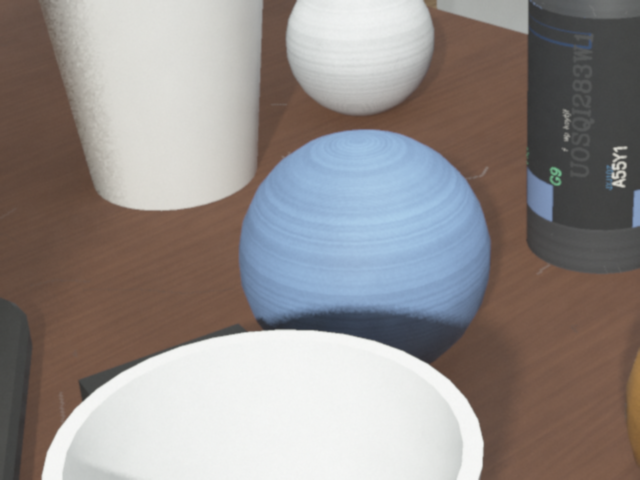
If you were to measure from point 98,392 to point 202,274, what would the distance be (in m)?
0.196

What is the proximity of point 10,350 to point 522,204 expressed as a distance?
177mm

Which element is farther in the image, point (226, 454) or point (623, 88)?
point (623, 88)

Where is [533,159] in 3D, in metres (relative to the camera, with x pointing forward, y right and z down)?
(0.409, 0.064, -0.024)

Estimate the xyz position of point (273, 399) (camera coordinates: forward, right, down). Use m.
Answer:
(0.246, -0.008, 0.029)

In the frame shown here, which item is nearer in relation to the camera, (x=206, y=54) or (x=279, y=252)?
(x=279, y=252)

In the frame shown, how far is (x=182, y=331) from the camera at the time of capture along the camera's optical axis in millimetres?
396

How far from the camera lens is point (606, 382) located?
36.0 centimetres

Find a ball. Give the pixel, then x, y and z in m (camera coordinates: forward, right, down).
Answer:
[366, 244], at (0.327, 0.011, 0.001)

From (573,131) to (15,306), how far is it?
17.0cm

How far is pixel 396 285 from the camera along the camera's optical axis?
329 millimetres

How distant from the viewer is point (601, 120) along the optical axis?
1.267ft

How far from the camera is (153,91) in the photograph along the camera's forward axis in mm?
440

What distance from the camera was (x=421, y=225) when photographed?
0.331 m

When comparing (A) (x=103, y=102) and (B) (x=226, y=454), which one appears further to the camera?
(A) (x=103, y=102)

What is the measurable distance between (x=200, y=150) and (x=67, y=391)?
0.374 ft

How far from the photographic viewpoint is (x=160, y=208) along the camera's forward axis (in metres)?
0.466

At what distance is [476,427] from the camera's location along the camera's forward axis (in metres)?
0.215
